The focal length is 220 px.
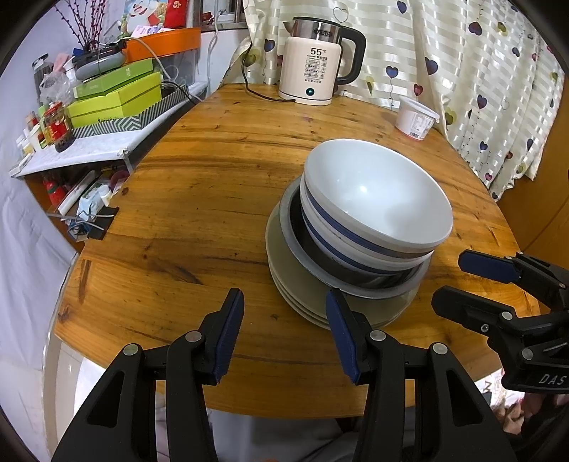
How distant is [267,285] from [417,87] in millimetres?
835

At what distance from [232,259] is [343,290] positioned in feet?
0.370

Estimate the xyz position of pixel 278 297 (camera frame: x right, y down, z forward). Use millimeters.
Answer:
(-4, 51, 182)

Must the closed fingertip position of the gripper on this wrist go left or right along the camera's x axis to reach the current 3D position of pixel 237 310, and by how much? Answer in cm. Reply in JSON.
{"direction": "left", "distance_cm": 2.2}

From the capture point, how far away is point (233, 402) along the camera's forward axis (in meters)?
0.126

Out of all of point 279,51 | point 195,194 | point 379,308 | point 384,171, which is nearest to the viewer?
point 379,308

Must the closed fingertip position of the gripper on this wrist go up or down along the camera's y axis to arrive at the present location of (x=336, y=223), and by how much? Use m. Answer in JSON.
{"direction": "up", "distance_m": 0.043}

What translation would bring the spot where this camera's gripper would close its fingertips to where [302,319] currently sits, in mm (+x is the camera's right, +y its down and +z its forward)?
(17, 33, 42)

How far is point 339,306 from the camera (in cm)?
9.8

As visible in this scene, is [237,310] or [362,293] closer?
[237,310]

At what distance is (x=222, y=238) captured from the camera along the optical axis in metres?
0.212

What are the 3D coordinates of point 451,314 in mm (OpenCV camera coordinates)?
(99, 45, 94)

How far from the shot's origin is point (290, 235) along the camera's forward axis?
14.1 cm

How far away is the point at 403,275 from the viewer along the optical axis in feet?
0.439

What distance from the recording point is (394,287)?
12.9cm

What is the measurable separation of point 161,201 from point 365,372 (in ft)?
0.862

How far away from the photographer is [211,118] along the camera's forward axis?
374 mm

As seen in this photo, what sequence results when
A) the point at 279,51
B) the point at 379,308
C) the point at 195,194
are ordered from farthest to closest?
the point at 279,51 → the point at 195,194 → the point at 379,308

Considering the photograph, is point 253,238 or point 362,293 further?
point 253,238

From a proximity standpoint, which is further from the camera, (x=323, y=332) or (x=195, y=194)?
(x=195, y=194)

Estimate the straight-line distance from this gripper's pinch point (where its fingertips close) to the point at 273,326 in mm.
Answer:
52

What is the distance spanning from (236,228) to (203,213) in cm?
4.4

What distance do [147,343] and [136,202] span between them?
6.91 inches

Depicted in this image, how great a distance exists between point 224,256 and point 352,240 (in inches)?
5.12

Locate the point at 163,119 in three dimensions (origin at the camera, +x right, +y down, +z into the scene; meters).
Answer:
(-0.281, -0.279, 0.402)

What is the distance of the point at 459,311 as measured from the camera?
8.9 centimetres

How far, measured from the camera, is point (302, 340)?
0.162 meters
